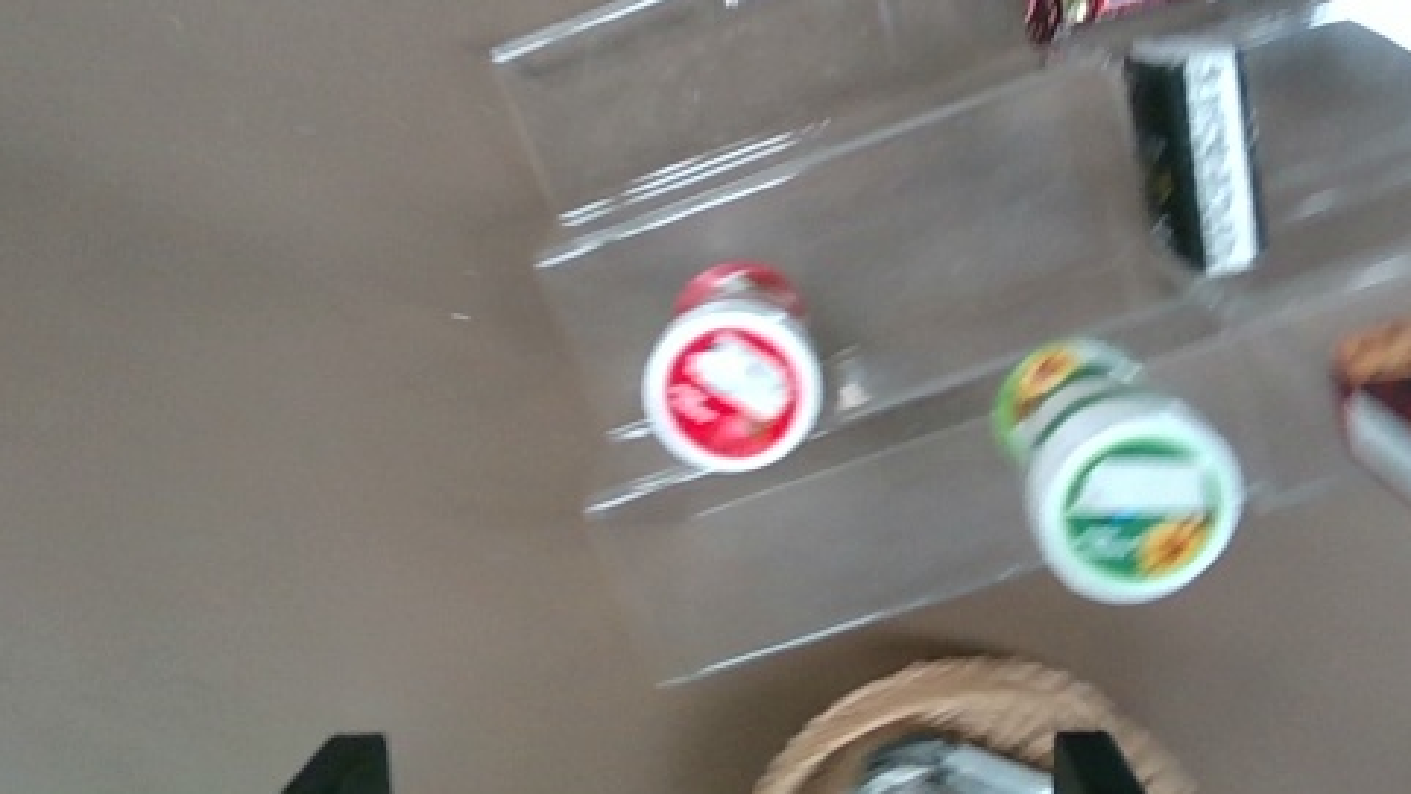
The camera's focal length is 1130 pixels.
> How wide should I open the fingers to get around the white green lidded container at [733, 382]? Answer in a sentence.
The width across the white green lidded container at [733, 382] works out to 5.5 cm.
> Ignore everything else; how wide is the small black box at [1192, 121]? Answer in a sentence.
A grasp on the small black box at [1192, 121] requires a jaw opening of about 3.7 cm.
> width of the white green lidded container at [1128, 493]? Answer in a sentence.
A grasp on the white green lidded container at [1128, 493] requires a jaw opening of about 5.6 cm.
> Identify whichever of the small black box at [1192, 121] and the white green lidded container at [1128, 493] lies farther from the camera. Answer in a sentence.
Of the small black box at [1192, 121] and the white green lidded container at [1128, 493], the more distant from the viewpoint is the small black box.
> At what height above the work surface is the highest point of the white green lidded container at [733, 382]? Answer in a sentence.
Measured up from the work surface, the highest point of the white green lidded container at [733, 382] is at 17.1 cm.
